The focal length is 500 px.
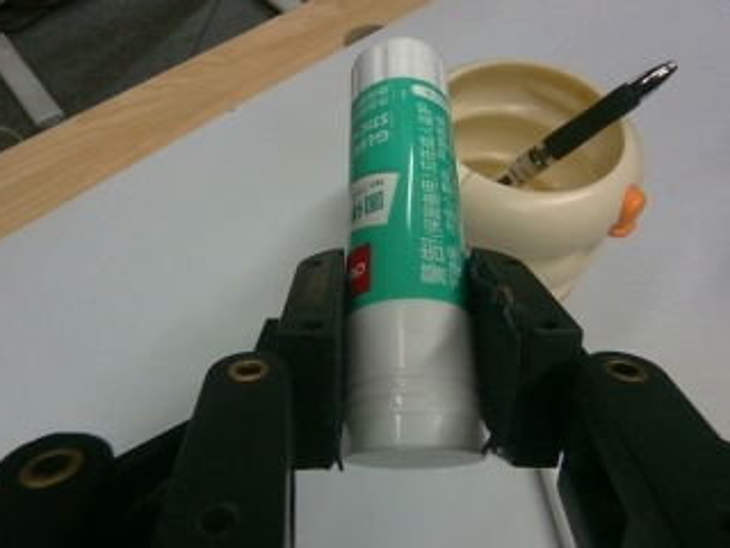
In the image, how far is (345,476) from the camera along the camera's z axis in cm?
22.3

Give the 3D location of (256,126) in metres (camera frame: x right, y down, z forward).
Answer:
(-0.075, -0.101, 0.341)

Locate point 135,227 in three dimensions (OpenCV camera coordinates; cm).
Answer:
(-13.7, -2.8, 29.4)

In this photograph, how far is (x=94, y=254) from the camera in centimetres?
28.3

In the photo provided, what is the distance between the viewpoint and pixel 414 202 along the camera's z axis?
0.299ft

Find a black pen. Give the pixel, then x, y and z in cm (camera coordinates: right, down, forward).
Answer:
[585, 122], at (9.1, -6.3, 20.5)

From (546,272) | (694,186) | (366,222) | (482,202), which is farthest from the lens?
(694,186)

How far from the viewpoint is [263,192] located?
12.20 inches

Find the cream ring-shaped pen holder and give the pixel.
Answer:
(550,195)

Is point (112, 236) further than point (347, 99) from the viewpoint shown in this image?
No

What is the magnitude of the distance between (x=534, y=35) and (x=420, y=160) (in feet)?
1.22

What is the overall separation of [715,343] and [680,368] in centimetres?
2.7

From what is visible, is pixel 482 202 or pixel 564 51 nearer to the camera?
pixel 482 202

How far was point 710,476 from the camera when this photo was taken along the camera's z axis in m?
0.05

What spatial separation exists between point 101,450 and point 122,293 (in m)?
0.23

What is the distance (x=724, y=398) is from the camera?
245 mm

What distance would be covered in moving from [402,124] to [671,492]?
3.01 inches

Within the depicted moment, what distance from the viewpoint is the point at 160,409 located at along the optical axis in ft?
0.78

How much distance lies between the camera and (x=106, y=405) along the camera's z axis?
238 millimetres
